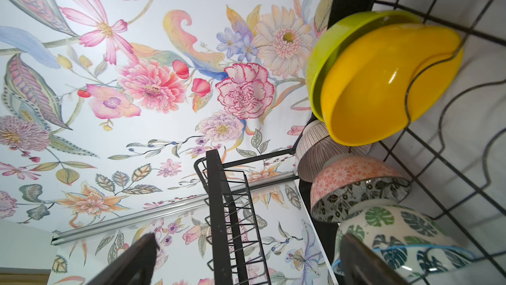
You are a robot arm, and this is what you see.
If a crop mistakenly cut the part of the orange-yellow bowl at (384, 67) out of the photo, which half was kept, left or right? left
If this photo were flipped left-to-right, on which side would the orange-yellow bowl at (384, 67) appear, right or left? left
